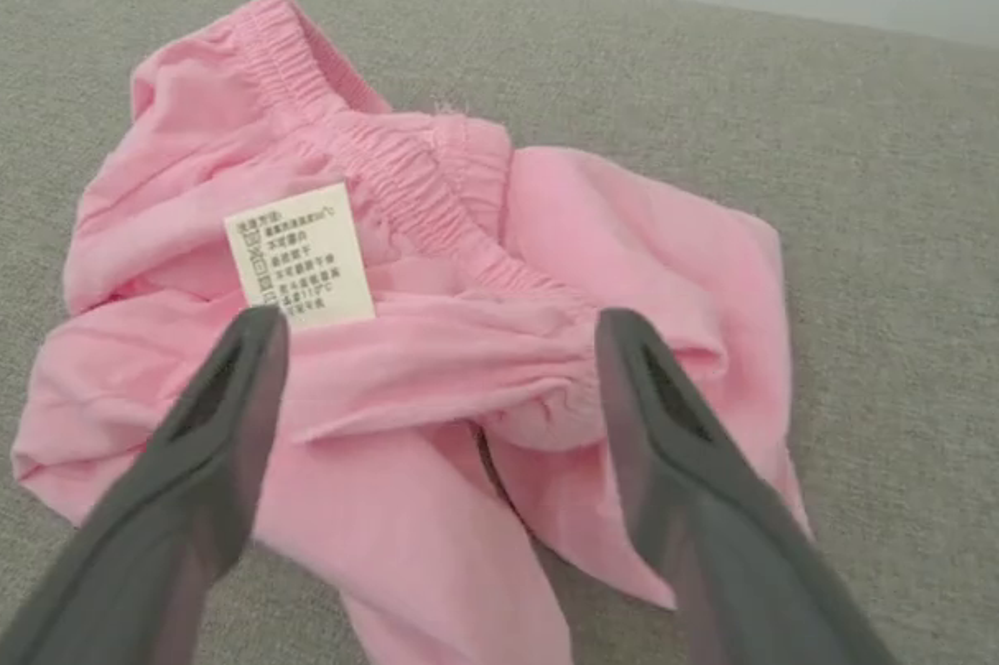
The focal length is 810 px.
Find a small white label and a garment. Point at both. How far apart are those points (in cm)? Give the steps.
Small white label: pixel (292, 234), depth ≈ 15.6 cm
Garment: pixel (519, 239), depth ≈ 20.8 cm
Difference across the image ≈ 4.9 cm
Depth difference = 20.8 - 15.6 = 5.2 cm
Total distance = √(difference across the image² + depth difference²) = √(4.9² + 5.2²) = 7.1 cm
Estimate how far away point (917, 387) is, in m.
0.22
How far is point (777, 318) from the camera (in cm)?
20.2
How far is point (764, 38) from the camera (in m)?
0.36
